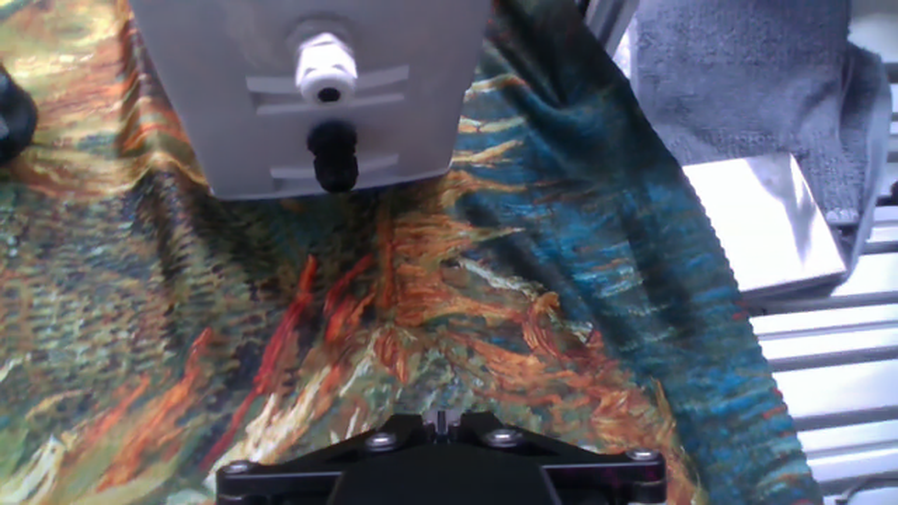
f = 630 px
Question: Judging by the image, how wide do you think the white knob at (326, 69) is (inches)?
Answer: 1.1 inches

